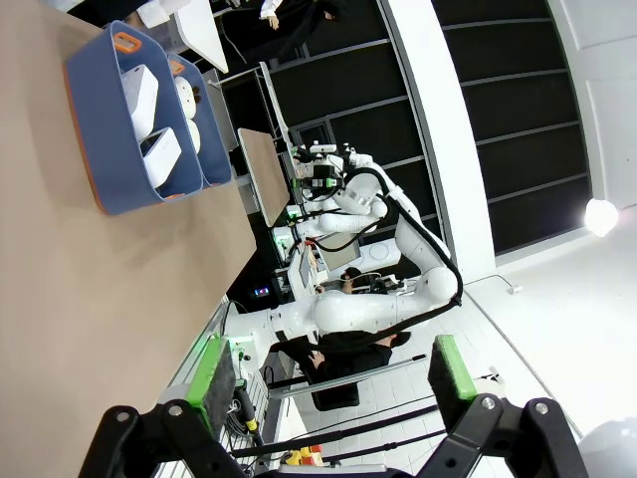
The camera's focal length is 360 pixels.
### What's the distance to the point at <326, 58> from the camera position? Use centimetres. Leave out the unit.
343.4

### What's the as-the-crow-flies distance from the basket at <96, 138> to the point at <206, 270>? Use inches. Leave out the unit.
15.3

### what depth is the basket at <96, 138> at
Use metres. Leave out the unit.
0.398

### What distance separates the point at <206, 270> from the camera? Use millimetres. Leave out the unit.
730

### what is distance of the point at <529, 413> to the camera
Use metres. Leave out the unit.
0.092

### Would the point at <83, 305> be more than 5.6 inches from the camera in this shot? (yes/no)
yes

